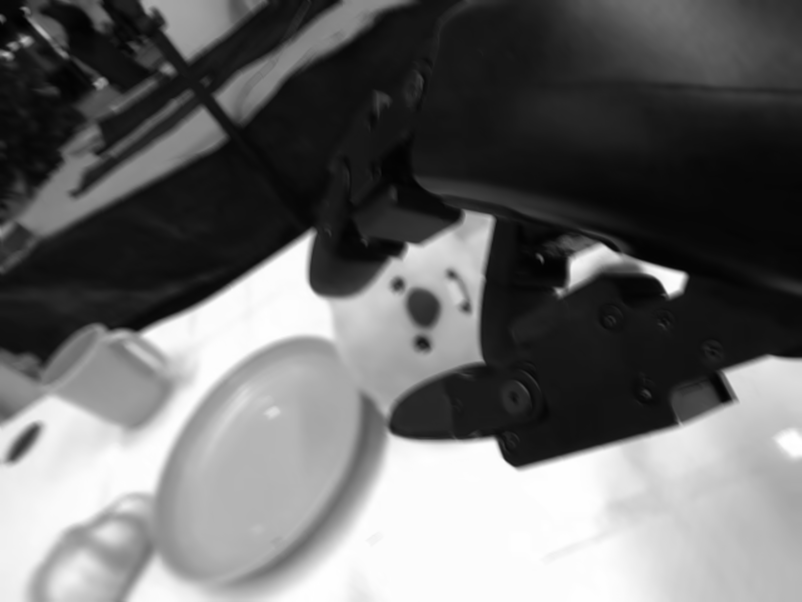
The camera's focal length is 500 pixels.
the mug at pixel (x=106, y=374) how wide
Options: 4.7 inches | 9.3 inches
4.7 inches
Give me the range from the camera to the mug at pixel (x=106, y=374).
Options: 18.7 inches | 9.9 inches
18.7 inches
